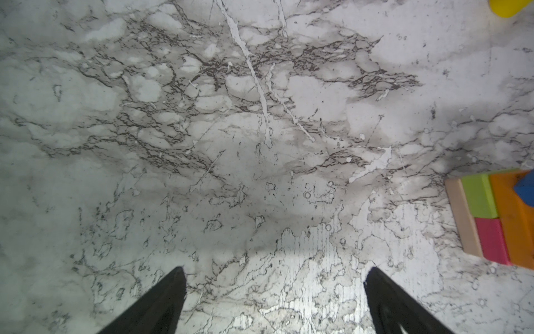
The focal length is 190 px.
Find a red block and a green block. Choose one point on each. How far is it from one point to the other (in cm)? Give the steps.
Red block: pixel (488, 226), depth ≈ 13.6 cm
Green block: pixel (477, 186), depth ≈ 13.9 cm
Difference across the image ≈ 2.8 cm
Depth difference = 13.9 − 13.6 = 0.3 cm
Straight-line distance = √(difference across the image² + depth difference²) = √(2.8² + 0.3²) = 2.8 cm
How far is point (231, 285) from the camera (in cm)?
15.3
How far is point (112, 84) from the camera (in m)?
0.17
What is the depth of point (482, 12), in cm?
18.6
